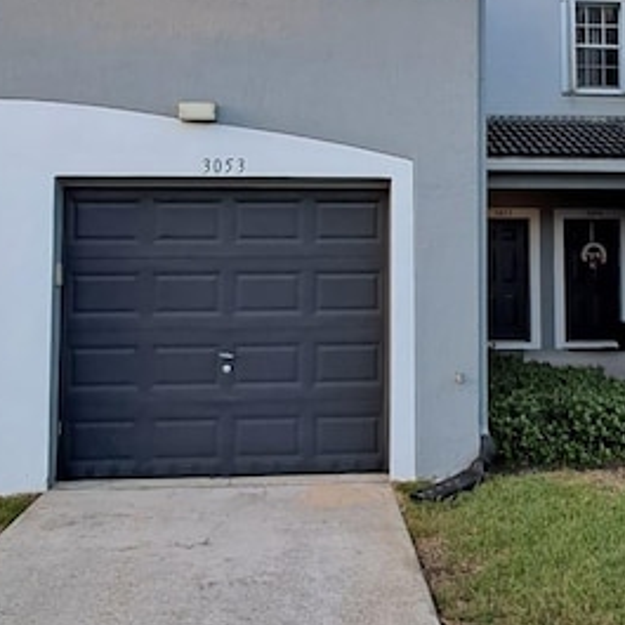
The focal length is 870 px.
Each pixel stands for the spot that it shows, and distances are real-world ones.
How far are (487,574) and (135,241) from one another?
377 cm

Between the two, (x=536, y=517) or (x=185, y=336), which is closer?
(x=536, y=517)

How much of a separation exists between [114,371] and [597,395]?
4.12 meters

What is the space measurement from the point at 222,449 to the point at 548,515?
8.60ft

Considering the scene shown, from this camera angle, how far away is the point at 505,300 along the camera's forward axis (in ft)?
48.7

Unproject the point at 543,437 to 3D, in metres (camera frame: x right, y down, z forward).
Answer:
(1.92, 1.01, 7.23)

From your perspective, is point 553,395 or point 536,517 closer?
point 536,517

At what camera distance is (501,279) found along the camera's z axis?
14801 millimetres

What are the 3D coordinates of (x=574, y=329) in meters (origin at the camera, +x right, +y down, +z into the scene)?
(4.59, 0.26, 15.05)

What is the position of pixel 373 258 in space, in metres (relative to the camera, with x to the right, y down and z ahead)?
(0.52, -0.46, 7.13)

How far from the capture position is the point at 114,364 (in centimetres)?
717

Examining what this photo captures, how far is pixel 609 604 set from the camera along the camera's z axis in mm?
4496

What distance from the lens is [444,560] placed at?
17.5 ft

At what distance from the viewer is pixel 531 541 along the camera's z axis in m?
5.47

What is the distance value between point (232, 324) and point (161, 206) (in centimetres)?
111

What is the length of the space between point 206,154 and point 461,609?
391 centimetres

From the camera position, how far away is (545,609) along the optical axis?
4.50m

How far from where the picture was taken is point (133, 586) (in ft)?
16.8

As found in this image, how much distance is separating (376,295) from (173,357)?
1691mm

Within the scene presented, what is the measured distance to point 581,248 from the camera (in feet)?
49.1
